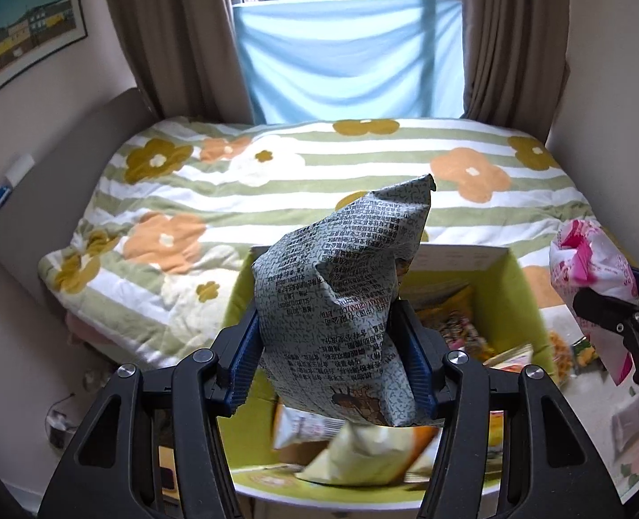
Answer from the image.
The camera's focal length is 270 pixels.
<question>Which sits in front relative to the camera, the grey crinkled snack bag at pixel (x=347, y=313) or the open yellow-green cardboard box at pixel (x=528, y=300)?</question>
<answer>the grey crinkled snack bag</answer>
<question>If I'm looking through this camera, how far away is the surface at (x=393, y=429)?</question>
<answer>193 millimeters</answer>
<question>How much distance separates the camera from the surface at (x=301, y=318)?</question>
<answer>95 millimeters</answer>
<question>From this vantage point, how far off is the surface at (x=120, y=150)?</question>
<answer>908 millimeters</answer>
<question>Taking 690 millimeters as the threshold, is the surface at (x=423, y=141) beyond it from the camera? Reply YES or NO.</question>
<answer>YES</answer>
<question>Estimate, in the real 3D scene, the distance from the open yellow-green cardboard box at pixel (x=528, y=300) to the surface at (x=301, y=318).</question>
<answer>266 millimeters</answer>
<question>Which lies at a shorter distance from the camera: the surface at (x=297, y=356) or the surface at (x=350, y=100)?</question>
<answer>the surface at (x=297, y=356)</answer>
